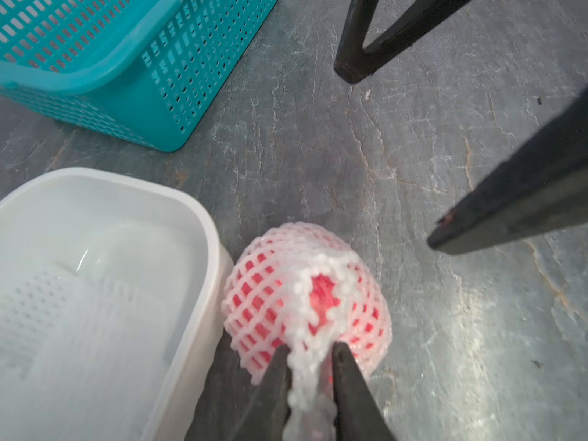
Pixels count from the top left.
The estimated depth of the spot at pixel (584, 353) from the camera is 14.7 centimeters.
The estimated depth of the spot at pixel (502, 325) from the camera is 16.0 centimeters.
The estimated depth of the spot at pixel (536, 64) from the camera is 24.0 centimeters.
